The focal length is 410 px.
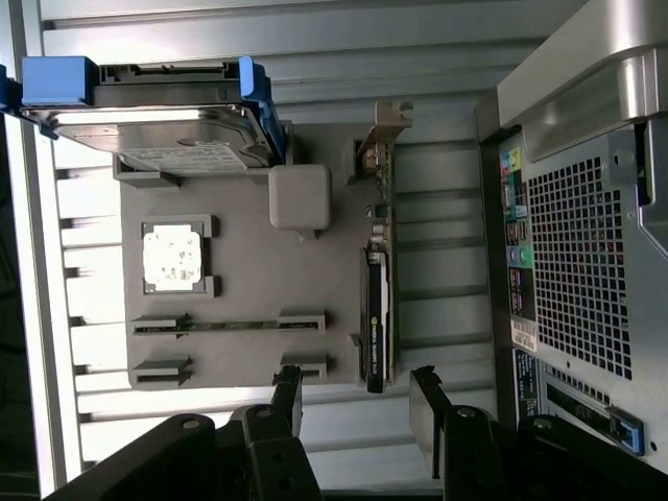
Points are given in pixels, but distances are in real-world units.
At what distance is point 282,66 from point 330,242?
149 millimetres

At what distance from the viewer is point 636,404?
19.4 centimetres

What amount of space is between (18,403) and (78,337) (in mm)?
1156

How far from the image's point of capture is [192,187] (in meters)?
0.325

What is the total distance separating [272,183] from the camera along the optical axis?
18.9 centimetres

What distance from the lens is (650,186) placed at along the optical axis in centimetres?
18.3

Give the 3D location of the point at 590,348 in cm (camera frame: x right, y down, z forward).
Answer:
(14.1, 5.1, 22.4)

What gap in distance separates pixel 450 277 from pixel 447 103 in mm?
141

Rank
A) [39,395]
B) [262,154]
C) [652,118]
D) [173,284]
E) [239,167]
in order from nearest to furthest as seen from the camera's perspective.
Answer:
[652,118] → [262,154] → [239,167] → [173,284] → [39,395]

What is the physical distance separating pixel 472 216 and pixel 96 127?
26.8cm

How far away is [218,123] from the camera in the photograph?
0.632ft

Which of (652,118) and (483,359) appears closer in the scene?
(652,118)

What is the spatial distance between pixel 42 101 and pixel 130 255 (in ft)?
0.556

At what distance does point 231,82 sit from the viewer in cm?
17.7

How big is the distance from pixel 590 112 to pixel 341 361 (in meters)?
0.235

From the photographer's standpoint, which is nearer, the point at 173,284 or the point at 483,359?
the point at 173,284

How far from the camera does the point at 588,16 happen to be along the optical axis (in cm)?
18.4

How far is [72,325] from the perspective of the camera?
1.103ft

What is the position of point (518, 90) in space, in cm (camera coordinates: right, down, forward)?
(11.4, -10.2, 25.1)

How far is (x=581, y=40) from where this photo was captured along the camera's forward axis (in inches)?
7.43

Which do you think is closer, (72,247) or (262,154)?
(262,154)

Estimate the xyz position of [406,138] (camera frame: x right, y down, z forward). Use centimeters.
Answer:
(6.0, -9.5, 33.4)

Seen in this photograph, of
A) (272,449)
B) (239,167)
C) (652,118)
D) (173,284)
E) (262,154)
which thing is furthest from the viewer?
(173,284)
